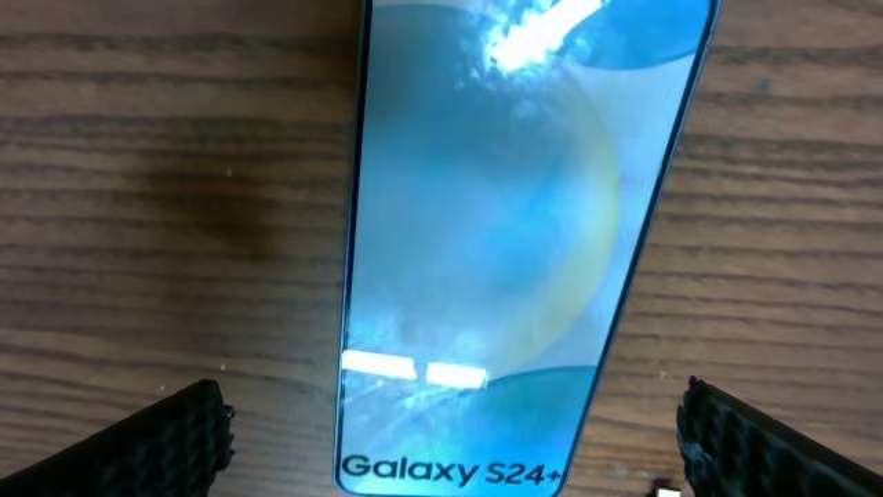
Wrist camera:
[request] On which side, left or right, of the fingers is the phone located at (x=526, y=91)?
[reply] In this image, the phone located at (x=526, y=91) sits on the gripper's right.
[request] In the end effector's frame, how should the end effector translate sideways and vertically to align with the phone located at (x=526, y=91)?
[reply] The in-plane displacement from the gripper axis to the phone located at (x=526, y=91) amounts to 0.8 inches right and 2.4 inches up.
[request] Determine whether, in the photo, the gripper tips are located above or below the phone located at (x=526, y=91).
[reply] The gripper tips appear below the phone located at (x=526, y=91) in the photo.
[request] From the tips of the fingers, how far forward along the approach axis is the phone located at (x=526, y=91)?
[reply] The axial distance from the jaws to the phone located at (x=526, y=91) is 1.3 inches.
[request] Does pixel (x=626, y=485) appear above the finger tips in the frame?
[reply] No.
